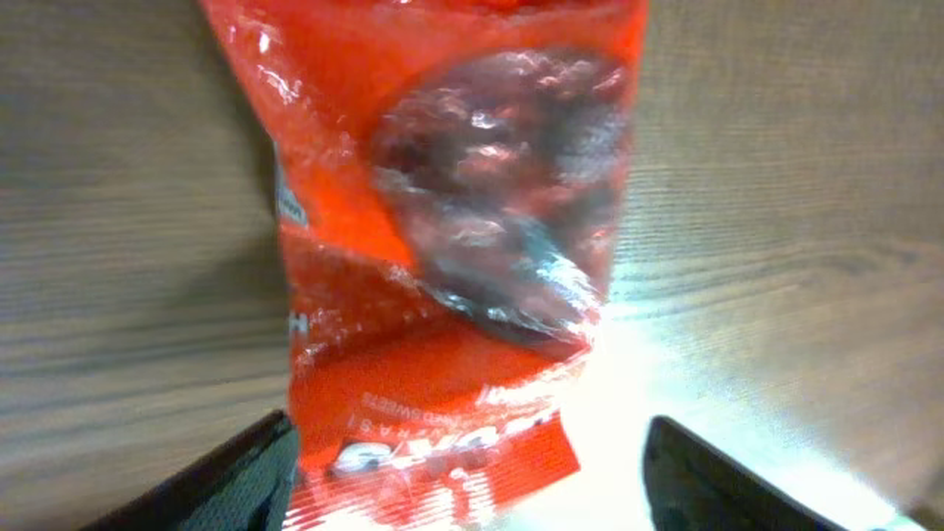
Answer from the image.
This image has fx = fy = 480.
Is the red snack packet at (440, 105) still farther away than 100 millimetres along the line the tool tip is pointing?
No
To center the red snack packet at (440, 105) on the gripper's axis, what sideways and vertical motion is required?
Left by 7 millimetres, then up by 57 millimetres
